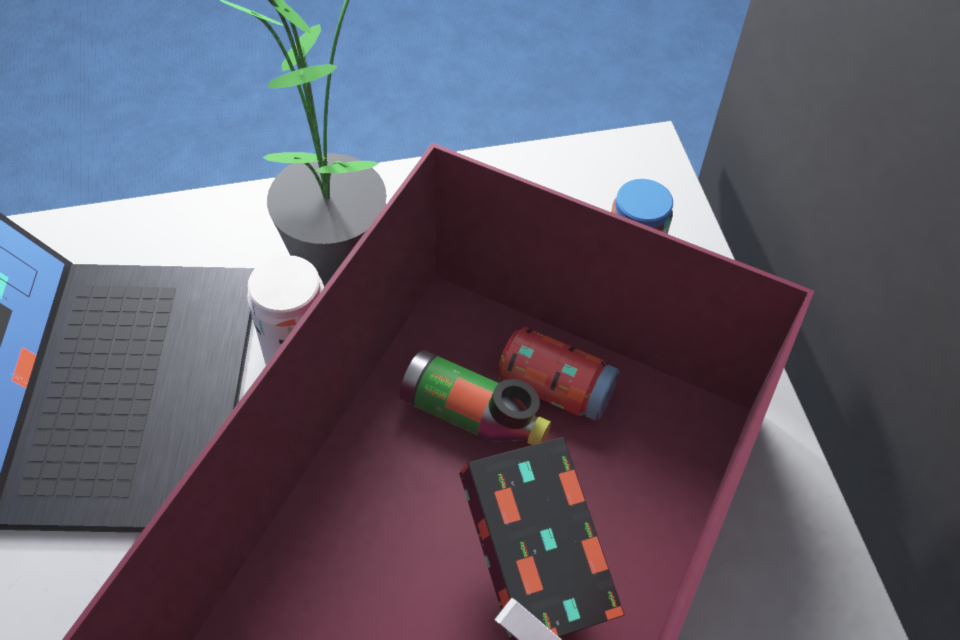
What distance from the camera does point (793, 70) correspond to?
3.821ft

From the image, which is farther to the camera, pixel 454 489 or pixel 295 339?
pixel 454 489

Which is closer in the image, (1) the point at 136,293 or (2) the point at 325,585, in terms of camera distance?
(2) the point at 325,585

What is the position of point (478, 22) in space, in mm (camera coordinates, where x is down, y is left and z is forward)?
(-719, 4, 2457)

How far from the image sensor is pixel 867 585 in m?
1.007

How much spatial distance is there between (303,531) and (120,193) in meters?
1.327

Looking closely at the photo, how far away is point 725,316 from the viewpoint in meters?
1.016

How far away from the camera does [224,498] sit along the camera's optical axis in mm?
896

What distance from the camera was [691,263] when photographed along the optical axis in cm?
98.1

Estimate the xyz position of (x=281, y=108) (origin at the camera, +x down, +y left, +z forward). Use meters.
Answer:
(-0.473, 0.444, 2.274)

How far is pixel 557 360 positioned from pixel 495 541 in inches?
9.48

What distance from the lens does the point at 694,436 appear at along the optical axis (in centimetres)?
109.4

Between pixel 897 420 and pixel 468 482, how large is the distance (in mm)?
472

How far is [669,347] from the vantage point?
43.26 inches

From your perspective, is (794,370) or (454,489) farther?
(794,370)

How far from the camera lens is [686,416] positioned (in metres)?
1.108

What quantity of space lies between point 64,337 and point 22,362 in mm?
57
